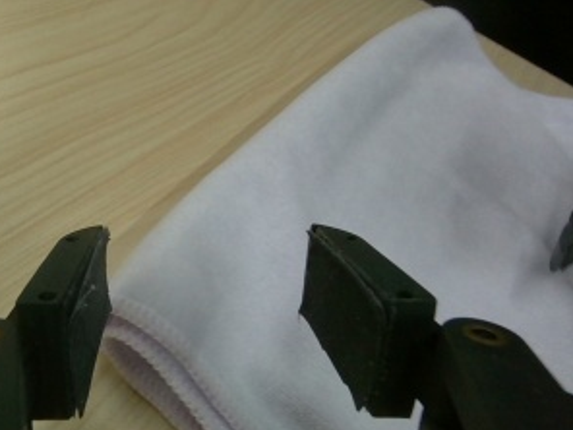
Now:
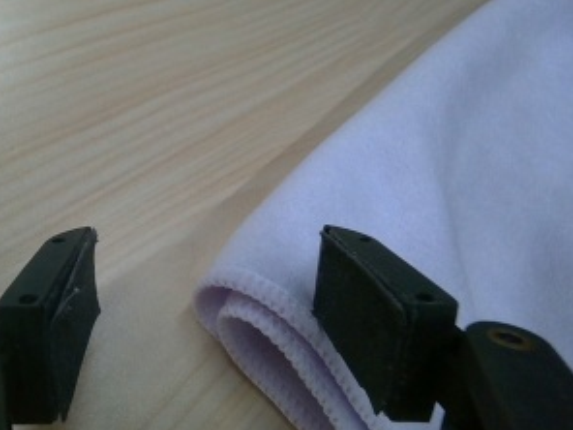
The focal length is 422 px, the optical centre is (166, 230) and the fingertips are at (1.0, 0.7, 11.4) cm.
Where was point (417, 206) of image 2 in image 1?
[282, 224]
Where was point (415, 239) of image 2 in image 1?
[279, 253]
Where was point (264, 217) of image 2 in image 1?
[147, 247]
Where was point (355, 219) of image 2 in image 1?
[228, 238]
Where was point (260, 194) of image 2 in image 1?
[149, 225]
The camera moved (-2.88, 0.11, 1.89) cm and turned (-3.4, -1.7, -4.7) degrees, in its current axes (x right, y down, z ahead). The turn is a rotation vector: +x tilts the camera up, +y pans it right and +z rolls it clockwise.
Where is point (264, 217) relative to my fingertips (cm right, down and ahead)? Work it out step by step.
Same point in image 1: (147, 247)
Lens distortion: small
Without the rotation = (147, 247) rotated by (3.4, 1.7, 4.7) degrees = (159, 221)
Parallax in x = 159 - 264 = -105 px
Pixels from centre = 159 - 166 = -7 px
Depth = (focal length * move right - pixels from centre * move ahead) / parallax = (422 * (-2.88) - (-7) * 1.89) / (-105) = (-1215.36 - (-13.23)) / (-105) = -1202.13 / (-105) = 11.4 cm
Right of the camera = (x - centre x) * depth / focal length = (264 - 166) * 11.4 / 422 = 2.6 cm
Down from the camera = (y - centre y) * depth / focal length = (217 - 230) * 11.4 / 422 = -0.4 cm
Offset = (right, down, depth) - fingertips = (2.6, -0.4, 11.4) - (1.0, 0.7, 11.4) = (1.6, -1.1, 0.0) cm
If I closed now, would that point be between the fingertips? maybe
